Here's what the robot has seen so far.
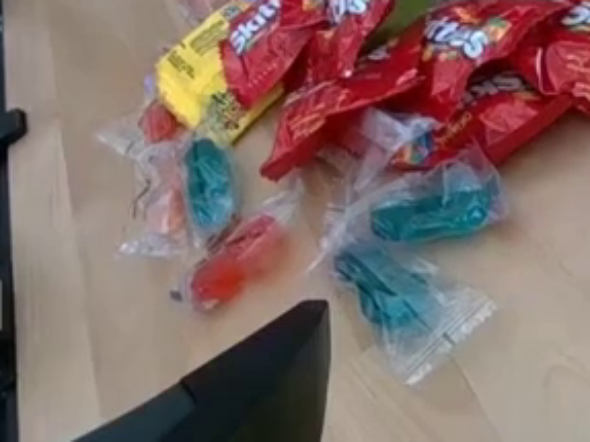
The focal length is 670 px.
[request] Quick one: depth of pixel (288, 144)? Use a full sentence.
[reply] The range from the camera to pixel (288, 144) is 11.3 inches.
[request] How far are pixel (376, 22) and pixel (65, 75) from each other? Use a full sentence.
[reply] The distance from pixel (376, 22) to pixel (65, 75) is 10.8 inches.
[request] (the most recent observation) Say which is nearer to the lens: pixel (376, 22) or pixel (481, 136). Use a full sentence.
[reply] For pixel (376, 22) versus pixel (481, 136), closer to the camera is pixel (481, 136).
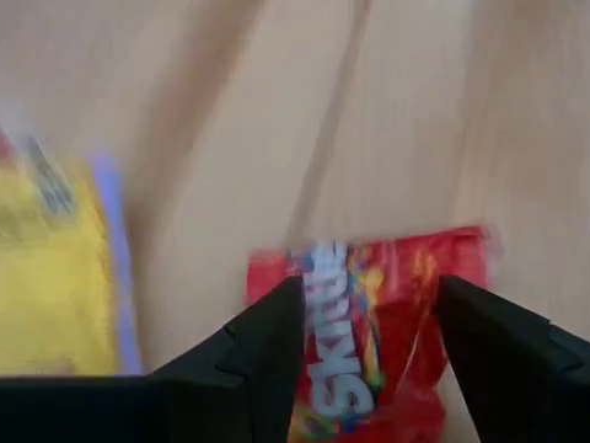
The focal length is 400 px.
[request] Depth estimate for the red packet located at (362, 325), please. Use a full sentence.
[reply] The red packet located at (362, 325) lies at roughly 3.9 inches from the camera.
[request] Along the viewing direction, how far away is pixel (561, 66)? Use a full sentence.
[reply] From the lens, pixel (561, 66) is about 6.5 inches away.
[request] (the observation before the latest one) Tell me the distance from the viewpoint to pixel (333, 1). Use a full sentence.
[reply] Relative to the camera, pixel (333, 1) sits at a depth of 11.9 inches.
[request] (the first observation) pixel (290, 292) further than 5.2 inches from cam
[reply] yes
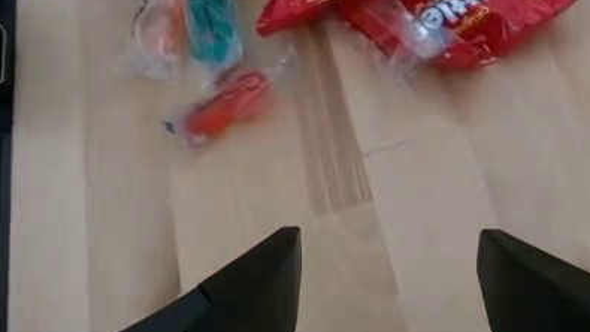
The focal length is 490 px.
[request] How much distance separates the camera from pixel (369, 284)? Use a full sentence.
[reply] Relative to the camera, pixel (369, 284) sits at a depth of 7.7 inches.
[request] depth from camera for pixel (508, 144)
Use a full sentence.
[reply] The image puts pixel (508, 144) at a depth of 7.7 inches.
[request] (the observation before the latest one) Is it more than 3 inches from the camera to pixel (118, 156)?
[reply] yes
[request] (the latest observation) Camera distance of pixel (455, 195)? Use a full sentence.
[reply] Pixel (455, 195) appears at a camera distance of 7.7 inches.
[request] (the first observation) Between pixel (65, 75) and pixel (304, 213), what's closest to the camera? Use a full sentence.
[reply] Measured from the camera, the closer of pixel (65, 75) and pixel (304, 213) is pixel (304, 213).
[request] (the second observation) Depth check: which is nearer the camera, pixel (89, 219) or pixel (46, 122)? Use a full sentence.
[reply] When pixel (89, 219) and pixel (46, 122) are compared by distance to the camera, the closer is pixel (89, 219).
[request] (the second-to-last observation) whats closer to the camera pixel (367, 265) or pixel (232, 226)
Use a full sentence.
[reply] Looking at pixel (367, 265) and pixel (232, 226), the camera sits closer to pixel (367, 265).
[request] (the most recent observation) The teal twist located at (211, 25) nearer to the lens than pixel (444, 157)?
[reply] no
